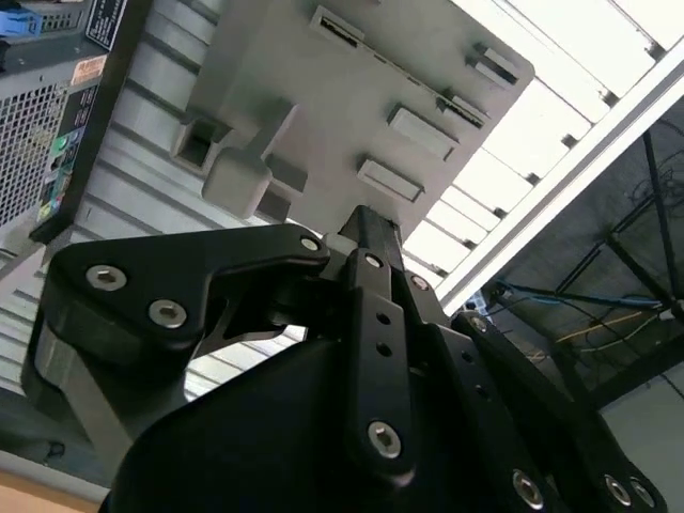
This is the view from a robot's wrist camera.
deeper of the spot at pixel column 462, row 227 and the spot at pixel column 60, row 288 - the spot at pixel column 462, row 227
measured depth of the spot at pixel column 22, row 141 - 26 centimetres
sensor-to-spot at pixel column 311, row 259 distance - 11 centimetres
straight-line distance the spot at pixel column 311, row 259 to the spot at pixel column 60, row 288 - 6 centimetres
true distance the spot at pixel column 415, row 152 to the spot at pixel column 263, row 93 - 13 centimetres
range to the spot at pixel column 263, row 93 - 33 centimetres
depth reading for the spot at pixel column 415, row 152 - 34 centimetres
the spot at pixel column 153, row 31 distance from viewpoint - 31 centimetres
